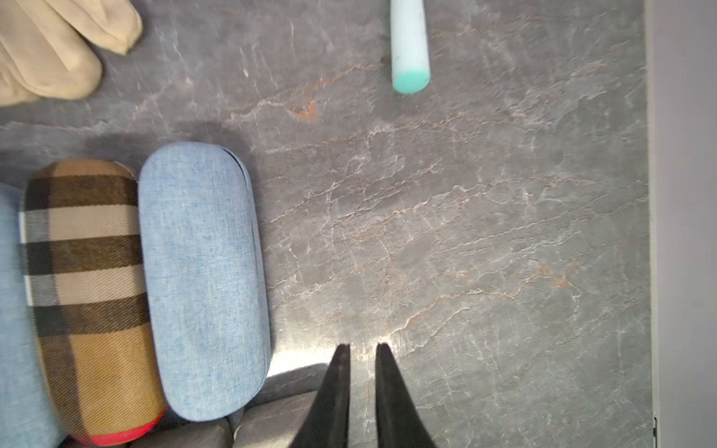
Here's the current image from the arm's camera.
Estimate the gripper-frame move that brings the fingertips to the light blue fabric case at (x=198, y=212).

9.8 cm to the left / 2.4 cm up / 7.2 cm forward

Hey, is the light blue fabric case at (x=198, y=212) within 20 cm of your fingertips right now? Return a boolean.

True

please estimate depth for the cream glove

Around 15.4 cm

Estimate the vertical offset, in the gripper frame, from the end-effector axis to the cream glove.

9.0 cm up

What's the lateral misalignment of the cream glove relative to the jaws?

18.4 cm to the left

